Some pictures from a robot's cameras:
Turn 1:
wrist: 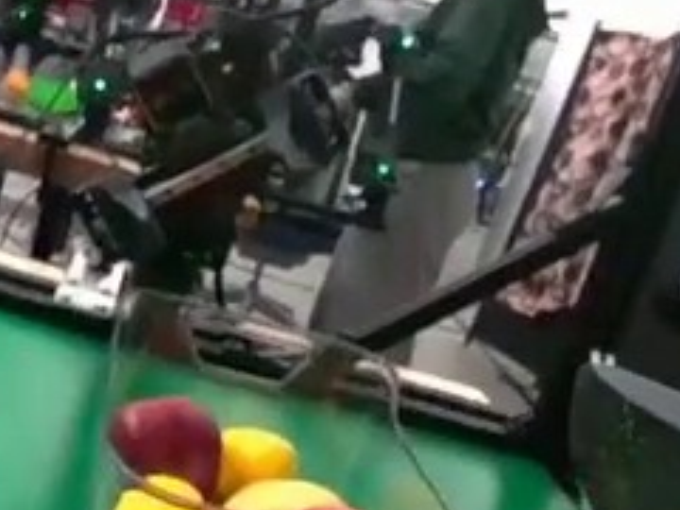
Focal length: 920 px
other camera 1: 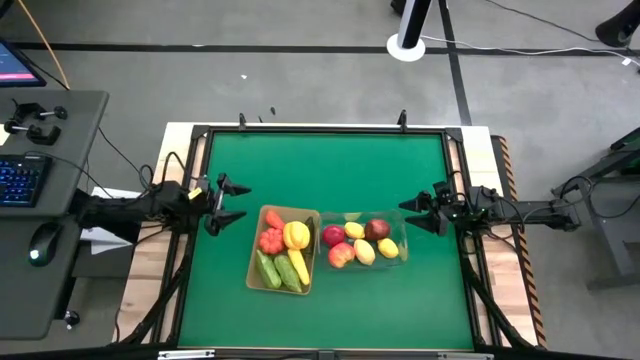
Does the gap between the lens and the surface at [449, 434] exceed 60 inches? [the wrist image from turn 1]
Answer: no
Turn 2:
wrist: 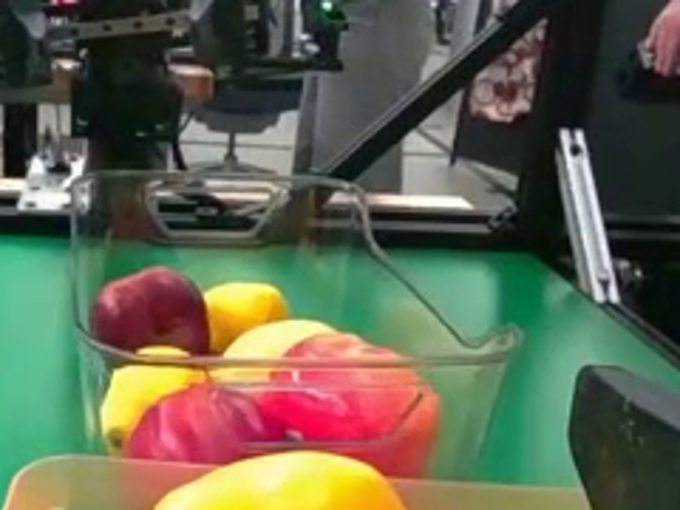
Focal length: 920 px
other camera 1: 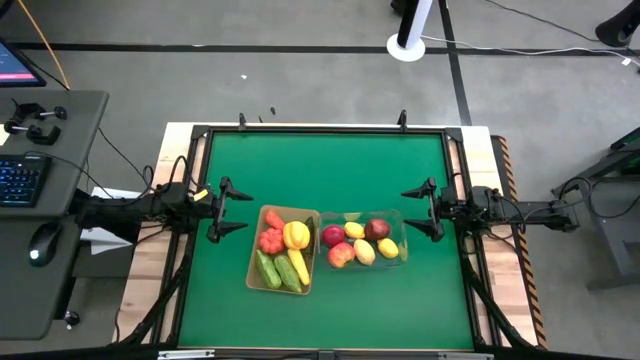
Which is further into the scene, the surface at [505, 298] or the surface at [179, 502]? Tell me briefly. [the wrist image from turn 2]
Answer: The surface at [505, 298] is the more distant one.
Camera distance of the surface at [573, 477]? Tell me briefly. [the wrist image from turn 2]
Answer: 19.2 inches, roughly.
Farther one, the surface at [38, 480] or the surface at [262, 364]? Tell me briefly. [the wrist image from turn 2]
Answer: It's the surface at [262, 364].
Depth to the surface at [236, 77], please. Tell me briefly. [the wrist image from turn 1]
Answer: The depth is 25.1 inches.
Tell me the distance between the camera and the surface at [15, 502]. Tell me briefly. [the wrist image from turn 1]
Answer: It's roughly 18.4 inches from the lens.
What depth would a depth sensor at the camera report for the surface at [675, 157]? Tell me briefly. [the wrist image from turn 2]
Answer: It's roughly 132.2 inches from the lens.
